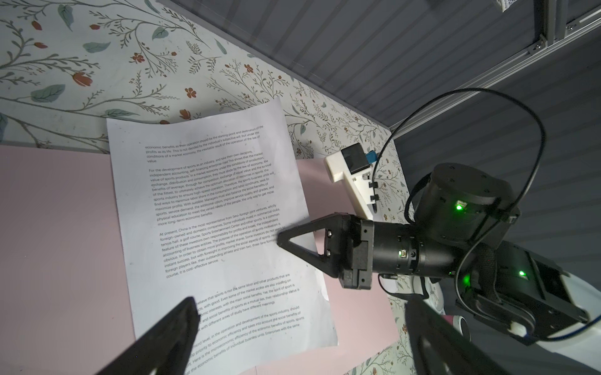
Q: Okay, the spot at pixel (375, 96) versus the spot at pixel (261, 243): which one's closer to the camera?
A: the spot at pixel (261, 243)
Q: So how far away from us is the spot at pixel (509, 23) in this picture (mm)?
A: 513 mm
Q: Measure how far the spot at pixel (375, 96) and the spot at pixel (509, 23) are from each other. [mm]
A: 332 mm
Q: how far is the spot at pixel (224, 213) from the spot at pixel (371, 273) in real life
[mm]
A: 184 mm
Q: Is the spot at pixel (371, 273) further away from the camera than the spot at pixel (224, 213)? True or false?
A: false
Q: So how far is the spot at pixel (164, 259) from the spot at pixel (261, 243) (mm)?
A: 107 mm
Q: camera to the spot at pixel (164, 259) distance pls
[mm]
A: 235 mm
